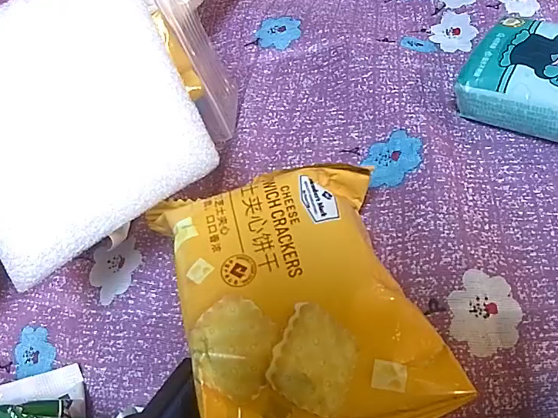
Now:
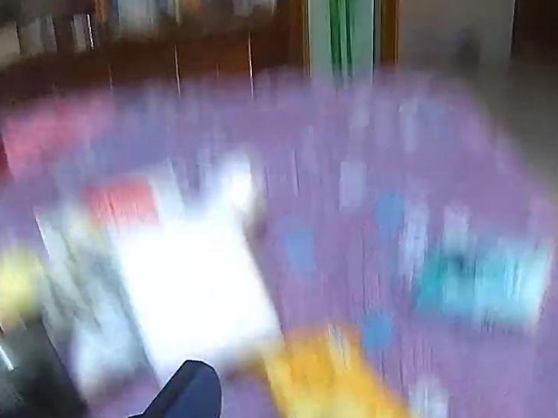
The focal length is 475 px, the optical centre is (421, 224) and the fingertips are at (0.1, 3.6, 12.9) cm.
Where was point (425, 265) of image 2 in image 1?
[473, 65]
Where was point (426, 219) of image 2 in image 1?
[471, 3]
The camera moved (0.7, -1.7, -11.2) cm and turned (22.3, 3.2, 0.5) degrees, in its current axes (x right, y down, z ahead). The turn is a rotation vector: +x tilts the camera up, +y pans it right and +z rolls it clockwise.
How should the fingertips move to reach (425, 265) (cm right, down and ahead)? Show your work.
Match in image 1: (473, 65)
Lens distortion: too large to triangulate
Depth by eye: about 28.7 cm
Right of the camera = (x - centre x) * depth / focal length = (425 - 421) * 28.7 / 475 = 0.2 cm
Down from the camera = (y - centre y) * depth / focal length = (265 - 224) * 28.7 / 475 = 2.5 cm
From the fingertips = (right, down, depth) - fingertips = (0.2, 2.5, 28.7) - (0.1, 3.6, 12.9) = (0.1, -1.1, 15.8) cm
Would the fingertips close on that exact spot? no
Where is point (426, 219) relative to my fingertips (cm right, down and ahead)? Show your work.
Match in image 1: (471, 3)
Lens distortion: too large to triangulate
Depth by eye: about 34.5 cm
Right of the camera = (x - centre x) * depth / focal length = (426 - 421) * 34.5 / 475 = 0.4 cm
Down from the camera = (y - centre y) * depth / focal length = (219 - 224) * 34.5 / 475 = -0.4 cm
From the fingertips = (right, down, depth) - fingertips = (0.4, -0.4, 34.5) - (0.1, 3.6, 12.9) = (0.3, -4.0, 21.6) cm
Would the fingertips close on that exact spot? no
